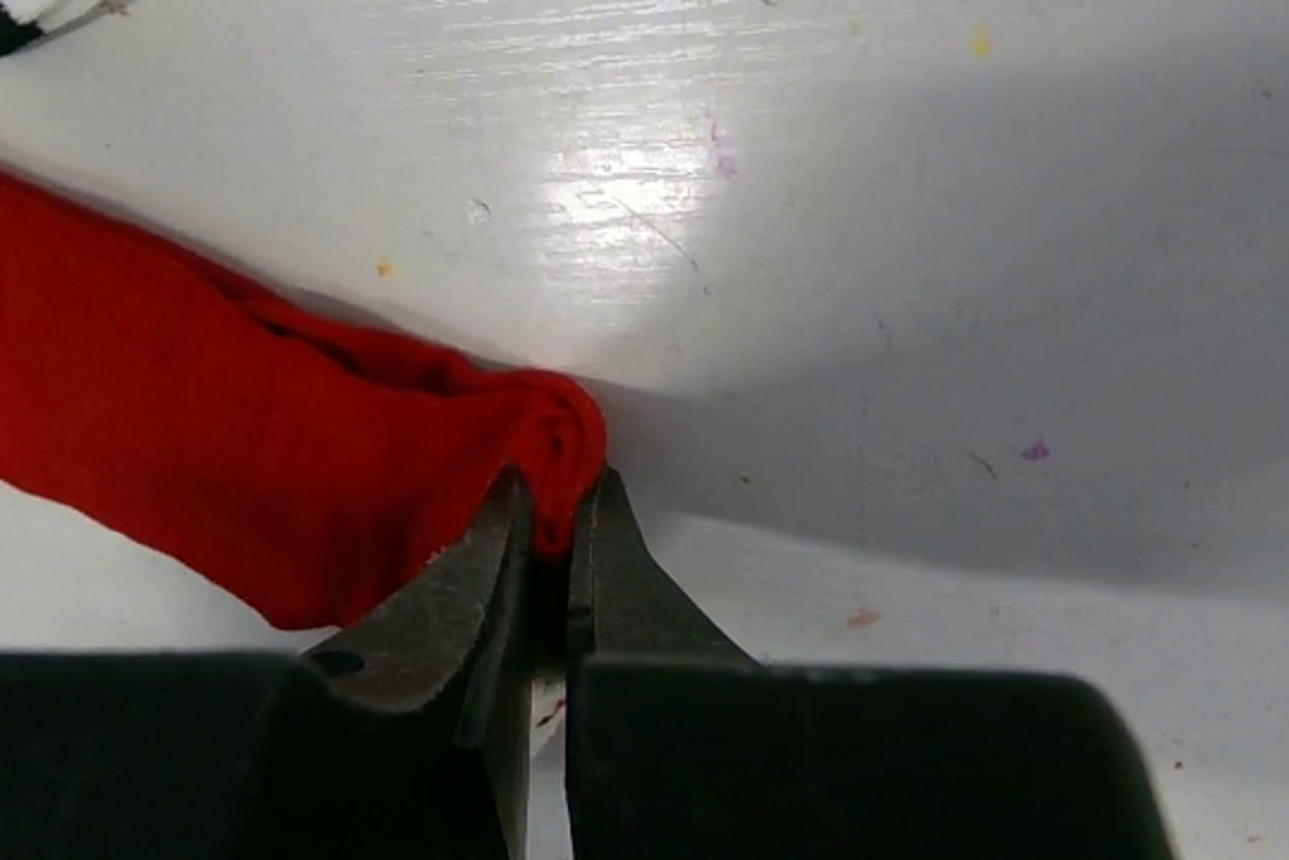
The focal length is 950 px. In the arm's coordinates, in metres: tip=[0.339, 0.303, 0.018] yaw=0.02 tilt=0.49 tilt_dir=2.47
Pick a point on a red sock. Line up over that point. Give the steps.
Red sock: at (5, 331)
Going straight down, the gripper lands at: (579, 467)
Gap right in the picture ≈ -0.115 m
Gap up in the picture ≈ 0.005 m
Picture right, in the arm's axes = (cos(yaw), sin(yaw)) = (cos(0.02), sin(0.02)) = (1.000, 0.020)
Picture up, in the arm's axes = (-sin(yaw), cos(yaw)) = (-0.020, 1.000)
Move = gap right * picture right + gap up * picture up = -0.115 * (1.000, 0.020) + 0.005 * (-0.020, 1.000) = (-0.115, 0.003) m
New position = tip + move = (0.339, 0.303) + (-0.115, 0.003) = (0.224, 0.306) m
Length of the move = sqrt((-0.115)^2 + 0.003^2) = 0.115 m
Lined up to begin with (within 0.02 m)? 0.115 >= 0.02, so no
